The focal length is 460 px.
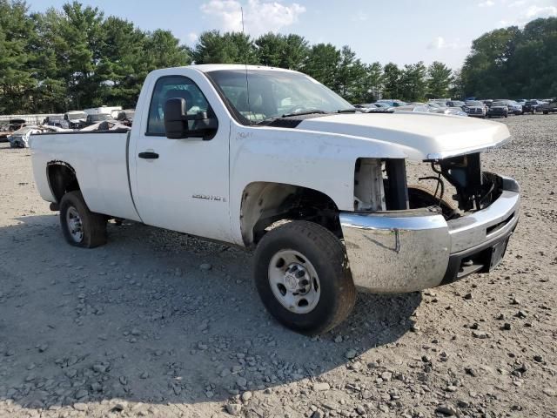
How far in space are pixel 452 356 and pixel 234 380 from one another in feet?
4.89

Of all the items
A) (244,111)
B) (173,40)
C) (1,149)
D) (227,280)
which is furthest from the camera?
(173,40)

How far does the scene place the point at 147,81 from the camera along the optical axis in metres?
4.61

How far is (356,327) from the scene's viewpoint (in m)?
3.57

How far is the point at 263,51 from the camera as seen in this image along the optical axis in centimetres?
5938

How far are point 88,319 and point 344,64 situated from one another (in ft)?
229

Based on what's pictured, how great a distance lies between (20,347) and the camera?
11.3ft

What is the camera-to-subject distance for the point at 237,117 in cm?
377

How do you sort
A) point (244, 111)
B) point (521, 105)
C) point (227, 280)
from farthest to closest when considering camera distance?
point (521, 105) → point (227, 280) → point (244, 111)

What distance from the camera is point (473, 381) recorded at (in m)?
2.85

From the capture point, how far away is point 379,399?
2.74 meters

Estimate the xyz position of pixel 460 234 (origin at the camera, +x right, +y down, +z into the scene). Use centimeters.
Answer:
(117, 17, 295)

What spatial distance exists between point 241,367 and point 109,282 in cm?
216

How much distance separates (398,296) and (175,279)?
2.21 metres

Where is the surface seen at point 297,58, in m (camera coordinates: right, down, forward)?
(2.48, -19.89, 60.69)

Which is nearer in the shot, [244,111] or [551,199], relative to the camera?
[244,111]

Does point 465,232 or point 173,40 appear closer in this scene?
point 465,232

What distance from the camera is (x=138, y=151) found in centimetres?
452

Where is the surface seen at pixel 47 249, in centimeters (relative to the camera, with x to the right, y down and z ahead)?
(-294, 51, 583)

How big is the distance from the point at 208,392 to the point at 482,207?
2.63m

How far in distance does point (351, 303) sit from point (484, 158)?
1147 cm

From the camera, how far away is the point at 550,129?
25.1m

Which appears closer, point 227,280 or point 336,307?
point 336,307
